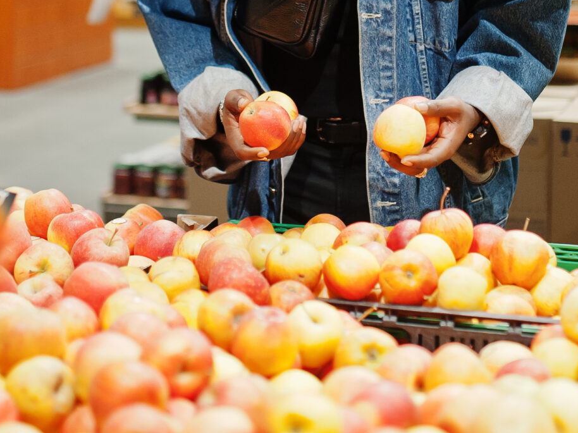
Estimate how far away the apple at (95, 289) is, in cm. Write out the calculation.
Opposite edges: (81, 263), (125, 287)
Actual span ≈ 5.9 cm
Span in pixels = √((125 - 81)² + (287 - 263)²) = 50 px
Focal length ≈ 1570 px
Distance from the camera = focal length × actual span / span in pixels = 1570 × 5.9 / 50 = 185.3 cm
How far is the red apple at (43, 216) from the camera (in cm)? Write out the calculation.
Opposite edges: (63, 193), (28, 230)
Actual span ≈ 7.2 cm
Span in pixels = √((63 - 28)² + (230 - 193)²) = 51 px
Distance from the camera = focal length × actual span / span in pixels = 1570 × 7.2 / 51 = 221.6 cm
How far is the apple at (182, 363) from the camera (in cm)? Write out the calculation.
Opposite edges: (164, 333), (203, 388)
Actual span ≈ 7.0 cm
Span in pixels = √((203 - 164)² + (388 - 333)²) = 67 px
Distance from the camera = focal length × actual span / span in pixels = 1570 × 7.0 / 67 = 164.0 cm
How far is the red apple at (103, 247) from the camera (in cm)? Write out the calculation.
Opposite edges: (71, 250), (129, 250)
Actual span ≈ 7.4 cm
Span in pixels = 129 - 71 = 58 px
Distance from the camera = focal length × actual span / span in pixels = 1570 × 7.4 / 58 = 200.3 cm
